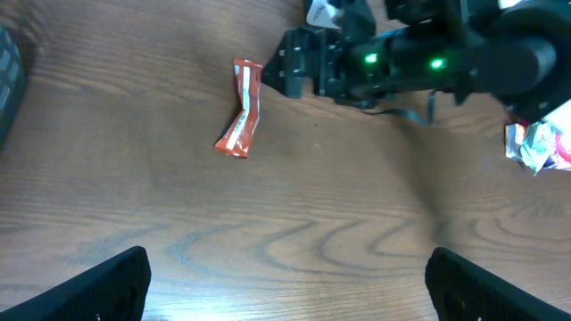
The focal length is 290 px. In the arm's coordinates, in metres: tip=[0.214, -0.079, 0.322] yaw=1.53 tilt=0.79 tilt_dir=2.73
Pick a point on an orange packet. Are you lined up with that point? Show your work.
Orange packet: pixel (235, 143)
Spot straight below the gripper: (202, 245)
Gap right in the picture: about 0.033 m
Gap up in the picture: about 0.146 m
Picture right, in the arm's axes = (cos(yaw), sin(yaw)) = (cos(1.53), sin(1.53)) = (0.041, 0.999)
Picture up, in the arm's axes = (-sin(yaw), cos(yaw)) = (-0.999, 0.041)
Move = gap right * picture right + gap up * picture up = 0.033 * (0.041, 0.999) + 0.146 * (-0.999, 0.041) = (-0.145, 0.039) m
Goal = tip + move = (0.214, -0.079) + (-0.145, 0.039) = (0.069, -0.040) m
Length of the move = sqrt((-0.145)^2 + 0.039^2) = 0.150 m
Lined up (within 0.02 m)? 0.150 >= 0.02, so no
